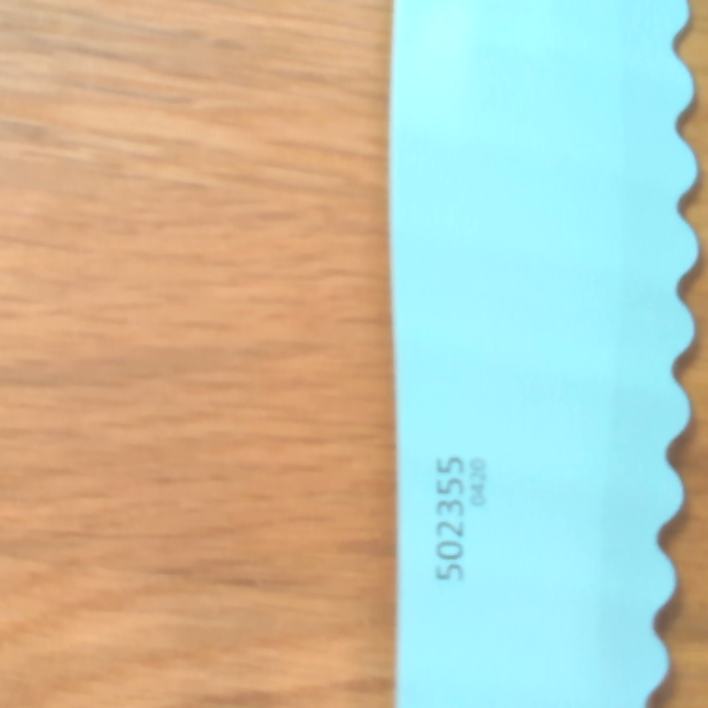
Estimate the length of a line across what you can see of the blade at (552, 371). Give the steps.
Actual size ≈ 3.7 cm
Endpoints: (396, 367), (672, 375)
Size in the image = √((672 − 396)² + (375 − 367)²) = 276 px
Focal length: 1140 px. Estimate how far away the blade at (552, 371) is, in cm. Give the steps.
Distance = focal length × actual size / size in the image = 1140 × 3.7 / 276 = 15.3 cm
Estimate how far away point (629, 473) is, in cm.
15.2
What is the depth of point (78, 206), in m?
0.15
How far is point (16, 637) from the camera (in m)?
0.15
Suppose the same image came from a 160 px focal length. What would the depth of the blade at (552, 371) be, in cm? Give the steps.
Distance = focal length × actual size / size in the image = 160 × 3.7 / 276 = 2.1 cm
